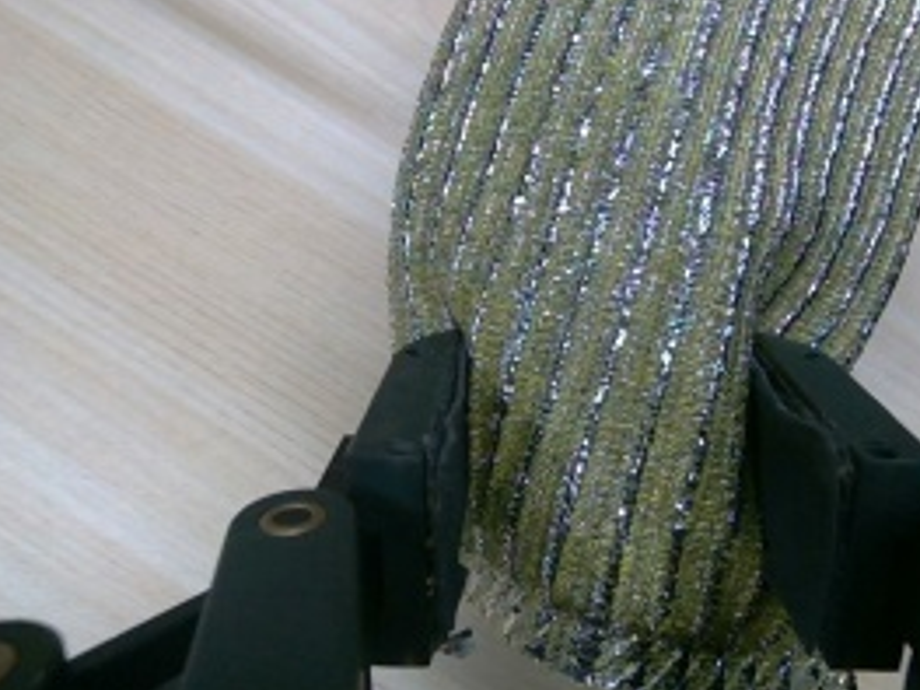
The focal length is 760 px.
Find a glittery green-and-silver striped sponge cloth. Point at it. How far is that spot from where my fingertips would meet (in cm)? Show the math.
Where the fingertips would meet: pixel (597, 390), depth ~ 11.2 cm
Glittery green-and-silver striped sponge cloth: pixel (690, 92), depth ~ 9.6 cm
Forward = object depth - fingertip depth = 9.6 - 11.2 = -1.6 cm
Right of the fingertips ~ 1.1 cm
Down from the fingertips ~ -3.9 cm
Straight-line distance = sqrt(forward**2 + right**2 + down**2) = sqrt((-1.6)**2 + 1.1**2 + (-3.9)**2) = 4.4 cm
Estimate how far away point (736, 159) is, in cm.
9.4
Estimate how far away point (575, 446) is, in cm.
9.1
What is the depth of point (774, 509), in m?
0.085
